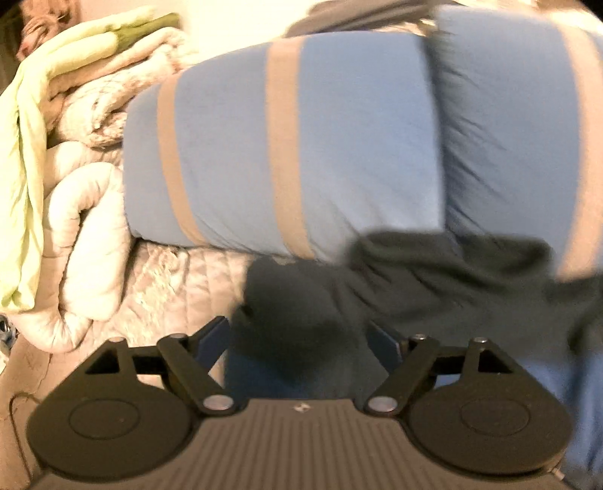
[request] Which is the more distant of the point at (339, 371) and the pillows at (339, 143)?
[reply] The pillows at (339, 143).
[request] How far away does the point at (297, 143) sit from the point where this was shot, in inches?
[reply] 13.3 inches.
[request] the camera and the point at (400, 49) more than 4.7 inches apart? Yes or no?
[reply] Yes.
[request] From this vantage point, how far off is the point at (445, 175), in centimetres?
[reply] 29.5 centimetres.
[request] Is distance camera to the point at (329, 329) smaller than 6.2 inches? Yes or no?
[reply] No.
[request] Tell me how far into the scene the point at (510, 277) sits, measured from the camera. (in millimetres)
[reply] 237 millimetres.
